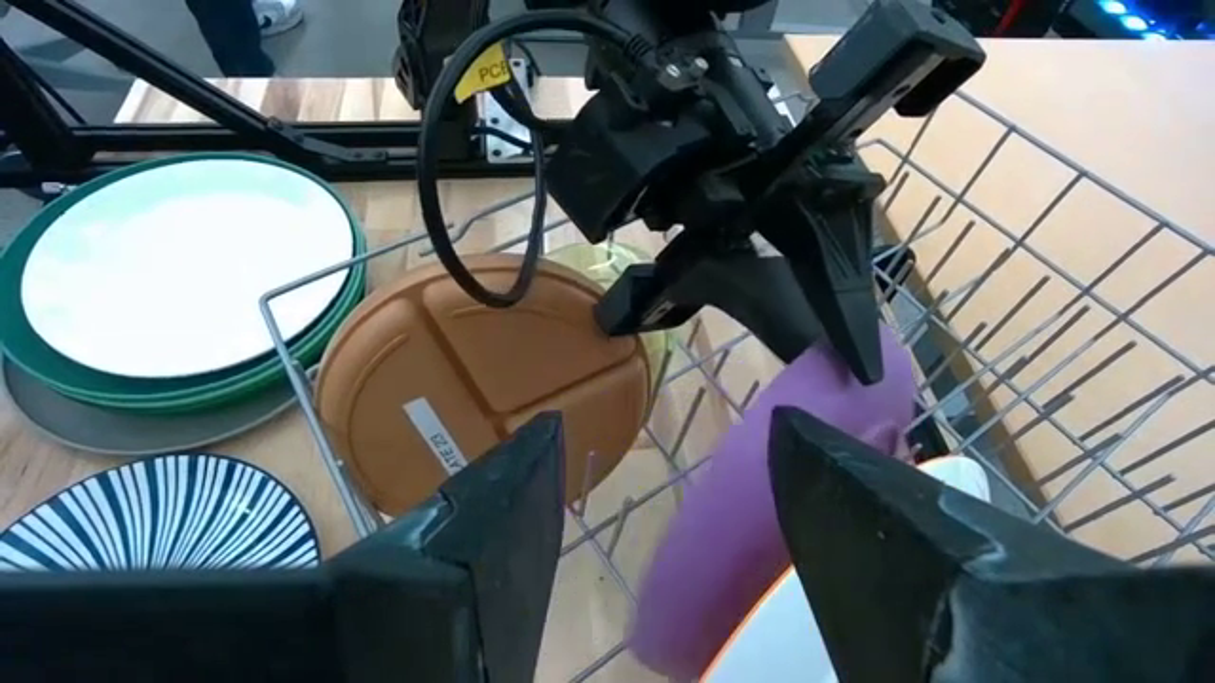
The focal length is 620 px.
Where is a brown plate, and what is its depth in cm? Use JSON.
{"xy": [445, 369], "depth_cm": 30.5}
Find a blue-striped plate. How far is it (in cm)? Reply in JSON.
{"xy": [186, 511], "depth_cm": 40.9}
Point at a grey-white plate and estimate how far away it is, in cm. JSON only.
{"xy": [90, 427], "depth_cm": 43.0}
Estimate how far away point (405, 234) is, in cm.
58.5
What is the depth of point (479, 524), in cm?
6.5
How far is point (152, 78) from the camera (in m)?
0.512
